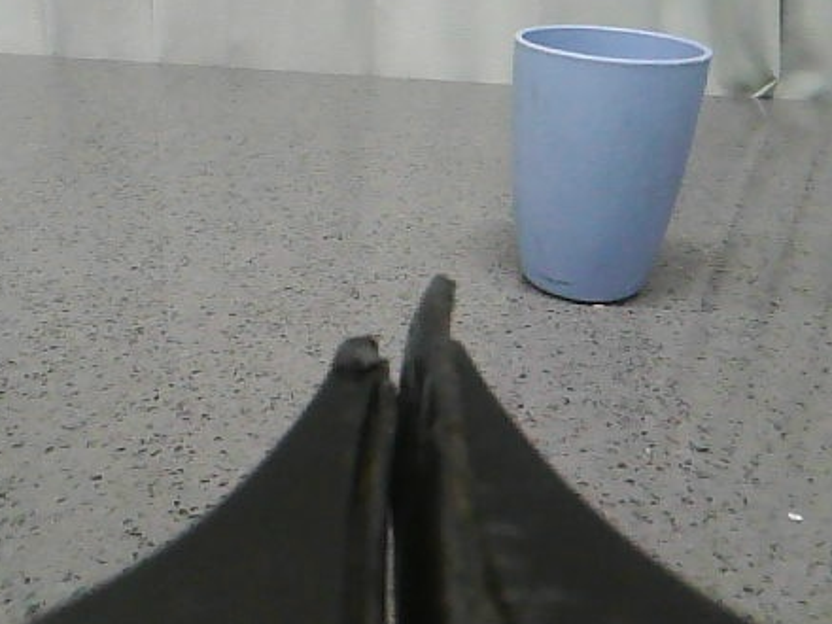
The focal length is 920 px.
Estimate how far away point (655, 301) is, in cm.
39.7
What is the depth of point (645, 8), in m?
0.775
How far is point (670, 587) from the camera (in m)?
0.069
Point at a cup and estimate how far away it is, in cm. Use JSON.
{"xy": [606, 95], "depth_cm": 34.5}
